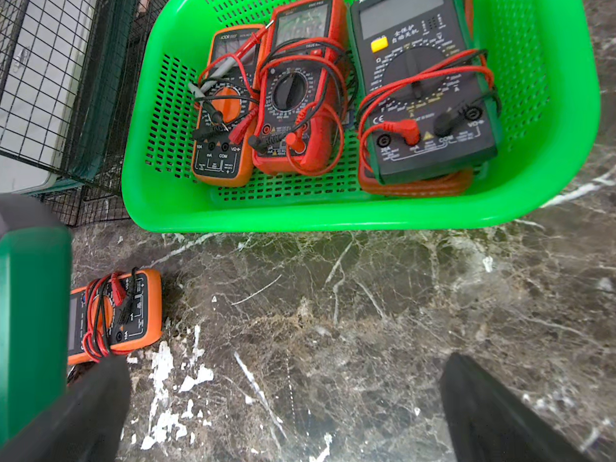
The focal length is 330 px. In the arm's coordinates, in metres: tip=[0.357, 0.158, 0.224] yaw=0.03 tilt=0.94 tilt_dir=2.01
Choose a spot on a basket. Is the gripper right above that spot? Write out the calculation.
Basket: pixel (327, 218)
Going straight down, the gripper lands at: (409, 344)
Offset right in the picture ≈ -0.027 m
Offset up in the picture ≈ 0.076 m
Picture right, in the arm's axes = (cos(yaw), sin(yaw)) = (cos(0.03), sin(0.03)) = (1.000, 0.030)
Picture up, in the arm's axes = (-sin(yaw), cos(yaw)) = (-0.030, 1.000)
Move = offset right × picture right + offset up × picture up = -0.027 × (1.000, 0.030) + 0.076 × (-0.030, 1.000) = (-0.029, 0.075) m
New position = tip + move = (0.357, 0.158) + (-0.029, 0.075) = (0.328, 0.233) m
Distance to move = √((-0.029)² + 0.075²) = 0.080 m
Lined up (within 0.02 m)? 0.080 ≥ 0.02, so no
